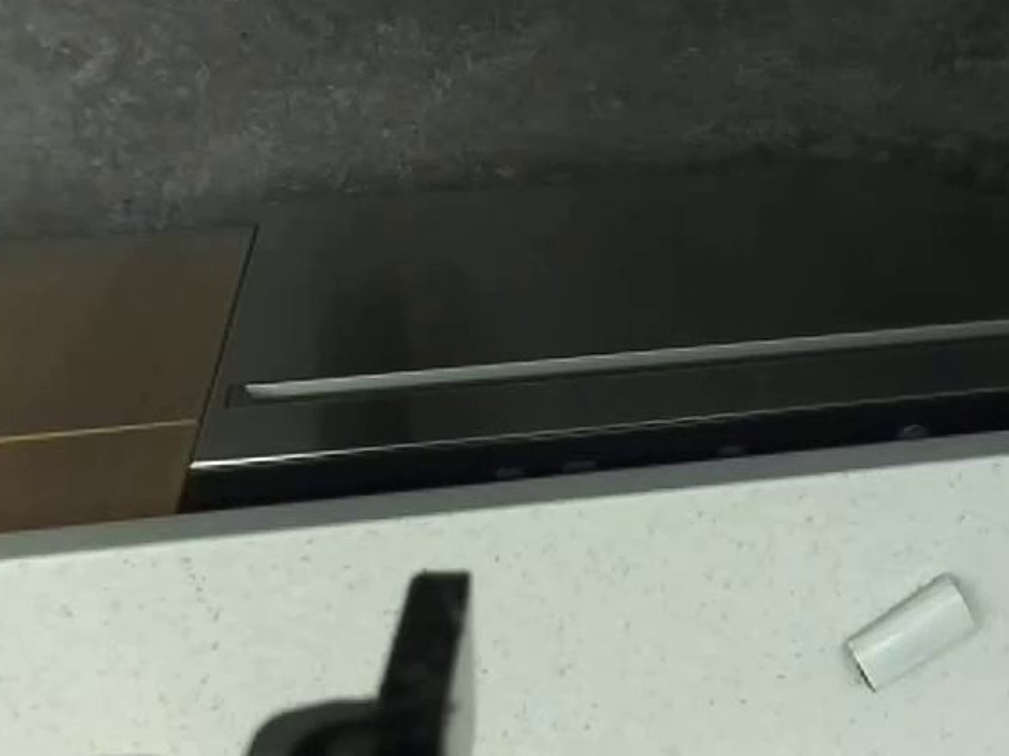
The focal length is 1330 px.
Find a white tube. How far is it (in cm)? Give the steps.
Pixel: (914, 635)
Edges: (860, 667), (965, 599)
Apparent size = sqrt((965 - 860)^2 + (667 - 599)^2) = 125 px
True size ≈ 5.2 cm
Depth = focal length * true size / apparent size = 1330 * 5.2 / 125 = 55.3 cm
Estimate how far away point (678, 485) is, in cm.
53.2
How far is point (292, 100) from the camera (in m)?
1.258
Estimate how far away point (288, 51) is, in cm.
124.2
